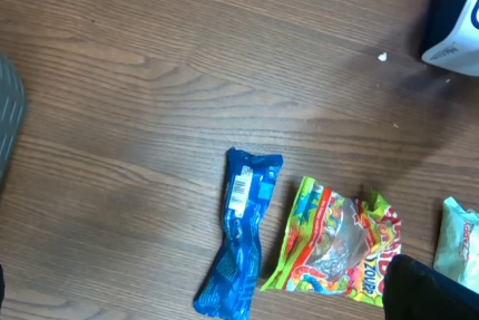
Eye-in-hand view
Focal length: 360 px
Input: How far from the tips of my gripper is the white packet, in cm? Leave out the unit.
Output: 44.0
